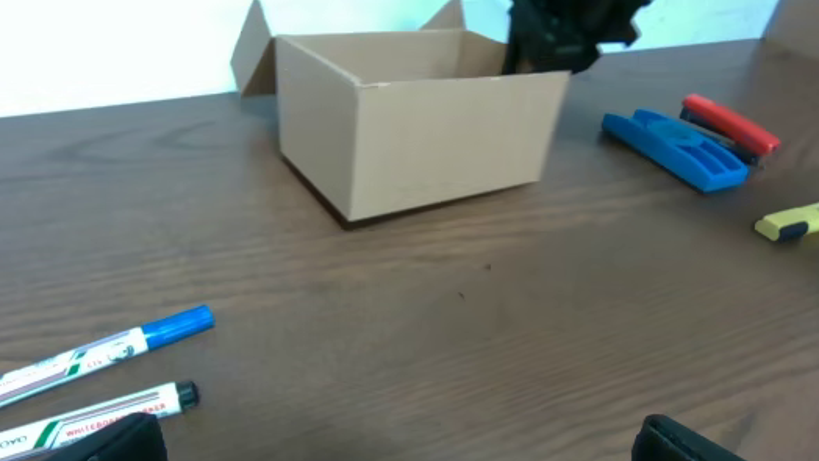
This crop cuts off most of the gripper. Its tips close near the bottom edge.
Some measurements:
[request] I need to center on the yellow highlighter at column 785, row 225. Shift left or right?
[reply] right
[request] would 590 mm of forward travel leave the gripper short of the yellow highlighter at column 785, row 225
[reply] No.
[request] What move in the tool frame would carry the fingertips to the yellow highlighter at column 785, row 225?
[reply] Right 315 mm / down 79 mm / forward 308 mm.
